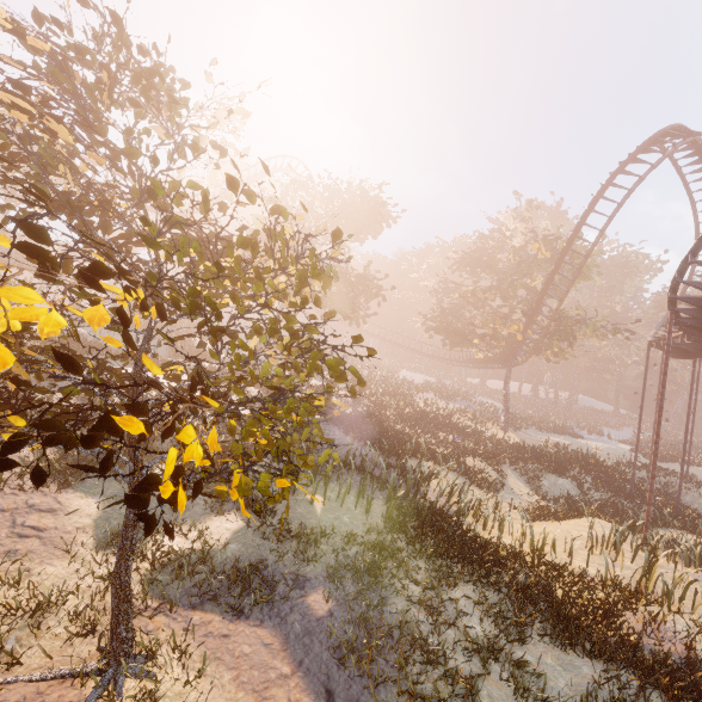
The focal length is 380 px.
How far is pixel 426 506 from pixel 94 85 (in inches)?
467

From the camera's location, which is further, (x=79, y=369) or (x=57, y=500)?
(x=57, y=500)

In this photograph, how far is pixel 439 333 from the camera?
36.9 m

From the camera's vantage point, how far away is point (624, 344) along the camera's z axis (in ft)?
246

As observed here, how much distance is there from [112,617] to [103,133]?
590 centimetres

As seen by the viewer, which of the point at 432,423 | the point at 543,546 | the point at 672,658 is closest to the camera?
the point at 672,658

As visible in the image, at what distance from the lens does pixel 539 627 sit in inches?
354

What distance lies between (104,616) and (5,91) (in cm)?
683

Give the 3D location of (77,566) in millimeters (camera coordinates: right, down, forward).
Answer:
(-4735, 3713, 6485)

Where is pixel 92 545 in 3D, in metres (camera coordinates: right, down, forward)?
(-4.85, 3.62, 7.04)

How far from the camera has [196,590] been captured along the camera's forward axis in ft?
21.8

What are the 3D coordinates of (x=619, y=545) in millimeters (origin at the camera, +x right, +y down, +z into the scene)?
(8723, 6313, 12769)

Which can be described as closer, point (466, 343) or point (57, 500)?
point (57, 500)

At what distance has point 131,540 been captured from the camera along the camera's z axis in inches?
188

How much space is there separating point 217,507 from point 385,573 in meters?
4.11

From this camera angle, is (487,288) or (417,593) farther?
(487,288)

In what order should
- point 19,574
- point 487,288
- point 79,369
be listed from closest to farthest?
point 79,369 < point 19,574 < point 487,288

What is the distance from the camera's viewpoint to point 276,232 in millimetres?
4353

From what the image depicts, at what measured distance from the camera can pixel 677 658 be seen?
27.4 ft

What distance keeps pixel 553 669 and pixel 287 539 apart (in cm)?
575

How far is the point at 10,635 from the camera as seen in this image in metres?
5.07

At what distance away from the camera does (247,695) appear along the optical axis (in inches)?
195

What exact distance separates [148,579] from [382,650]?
160 inches
